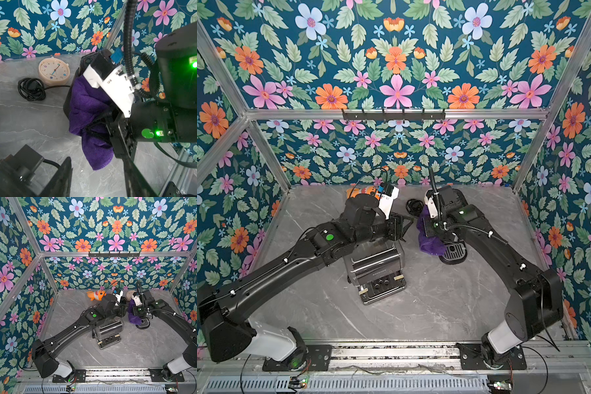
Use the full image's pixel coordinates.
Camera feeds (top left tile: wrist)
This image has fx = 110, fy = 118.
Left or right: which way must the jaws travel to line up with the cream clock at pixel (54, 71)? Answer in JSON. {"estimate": "left"}
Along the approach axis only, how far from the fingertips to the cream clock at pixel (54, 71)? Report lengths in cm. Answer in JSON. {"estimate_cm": 40.5}
